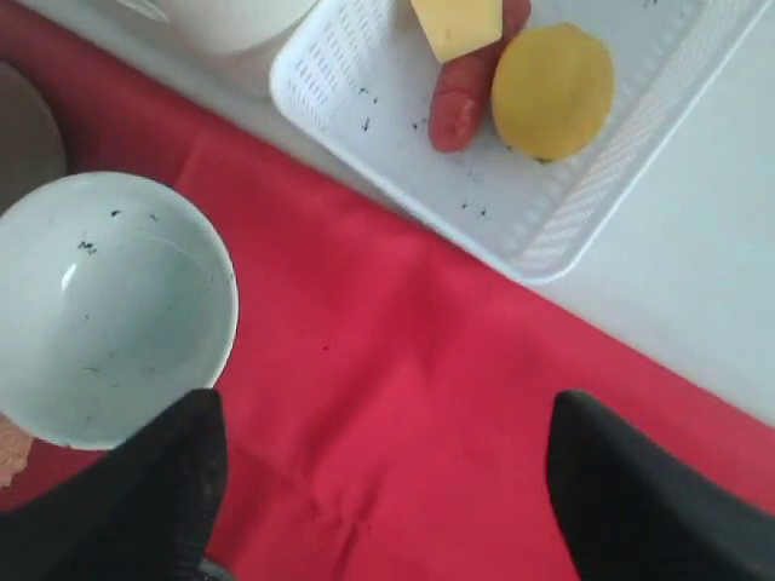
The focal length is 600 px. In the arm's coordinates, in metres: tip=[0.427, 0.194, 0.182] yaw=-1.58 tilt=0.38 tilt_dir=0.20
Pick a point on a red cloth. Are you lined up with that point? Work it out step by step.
Red cloth: pixel (394, 375)
Going straight down, the gripper lands at: (411, 335)
Offset right in the picture ≈ -0.009 m
Offset up in the picture ≈ -0.022 m
Picture right, in the arm's axes = (cos(yaw), sin(yaw)) = (cos(-1.58), sin(-1.58)) = (-0.009, -1.000)
Picture up, in the arm's axes = (-sin(yaw), cos(yaw)) = (1.000, -0.009)
Move = offset right · picture right + offset up · picture up = -0.009 · (-0.009, -1.000) + (-0.022) · (1.000, -0.009) = (-0.022, 0.009) m
Target = tip + move = (0.427, 0.194) + (-0.022, 0.009) = (0.405, 0.203) m
Length of the move = √((-0.022)² + 0.009²) = 0.024 m
Lined up (within 0.02 m)? 0.024 ≥ 0.02, so no
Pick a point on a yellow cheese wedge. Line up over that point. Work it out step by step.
Yellow cheese wedge: pixel (458, 27)
Going straight down, the gripper lands at: (411, 335)
Offset right in the picture ≈ 0.019 m
Offset up in the picture ≈ 0.150 m
Picture right, in the arm's axes = (cos(yaw), sin(yaw)) = (cos(-1.58), sin(-1.58)) = (-0.009, -1.000)
Picture up, in the arm's axes = (-sin(yaw), cos(yaw)) = (1.000, -0.009)
Move = offset right · picture right + offset up · picture up = 0.019 · (-0.009, -1.000) + 0.150 · (1.000, -0.009) = (0.150, -0.020) m
Target = tip + move = (0.427, 0.194) + (0.150, -0.020) = (0.577, 0.174) m
Length of the move = √(0.150² + (-0.020)²) = 0.151 m
Lined up before moving (within 0.02 m)? 0.151 ≥ 0.02, so no
